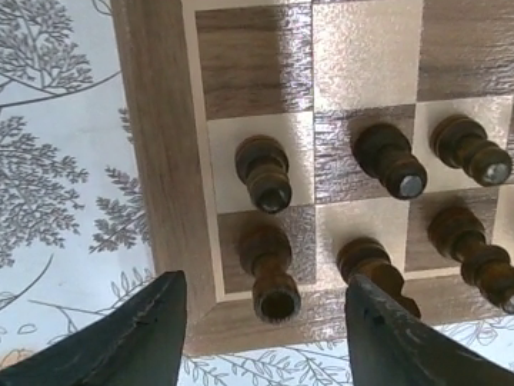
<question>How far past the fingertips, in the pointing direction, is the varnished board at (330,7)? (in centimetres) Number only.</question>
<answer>5.5</answer>
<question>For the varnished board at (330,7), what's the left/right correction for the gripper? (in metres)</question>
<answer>right: 0.018</answer>
